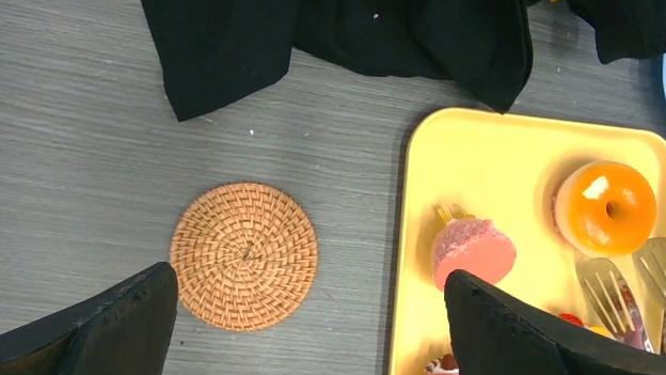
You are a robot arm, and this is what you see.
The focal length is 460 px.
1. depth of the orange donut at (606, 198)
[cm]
31.7 centimetres.
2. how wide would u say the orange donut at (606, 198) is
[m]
0.070 metres.
